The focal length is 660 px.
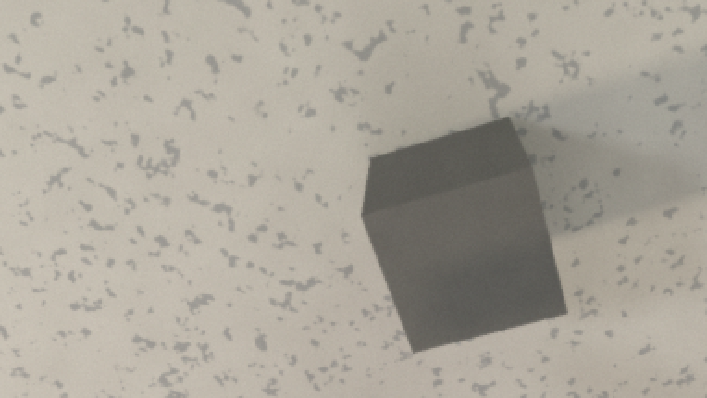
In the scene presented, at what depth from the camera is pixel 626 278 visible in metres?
0.215

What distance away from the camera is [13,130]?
21.2 cm

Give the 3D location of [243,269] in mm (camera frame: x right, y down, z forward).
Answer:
(-36, 24, 225)

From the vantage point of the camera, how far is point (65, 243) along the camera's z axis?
22.6cm

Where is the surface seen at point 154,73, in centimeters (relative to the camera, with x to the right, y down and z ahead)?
(-5.7, -3.6, 20.2)

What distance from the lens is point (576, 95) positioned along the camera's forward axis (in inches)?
7.60

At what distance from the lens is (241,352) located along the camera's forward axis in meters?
0.238

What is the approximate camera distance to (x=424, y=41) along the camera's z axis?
0.191 meters

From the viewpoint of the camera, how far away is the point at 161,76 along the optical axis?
0.202m

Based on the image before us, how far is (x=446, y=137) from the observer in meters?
0.199
